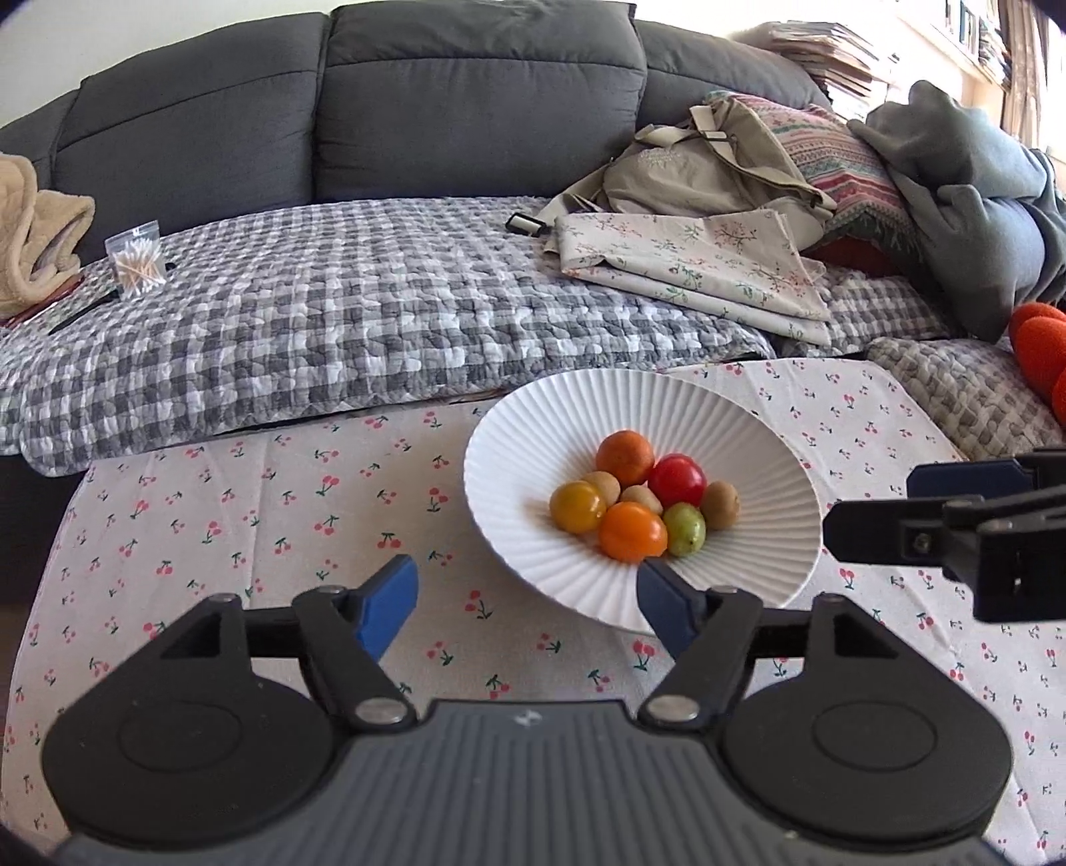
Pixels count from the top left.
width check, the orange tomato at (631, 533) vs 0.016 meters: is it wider Yes
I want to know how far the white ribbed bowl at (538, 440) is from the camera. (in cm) 31.7 centimeters
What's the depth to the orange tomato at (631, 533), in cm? 25.6 centimeters
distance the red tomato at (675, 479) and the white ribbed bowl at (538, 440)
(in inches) 3.5 inches
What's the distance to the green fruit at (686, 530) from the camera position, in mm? 262 millimeters
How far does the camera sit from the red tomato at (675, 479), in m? 0.287 meters
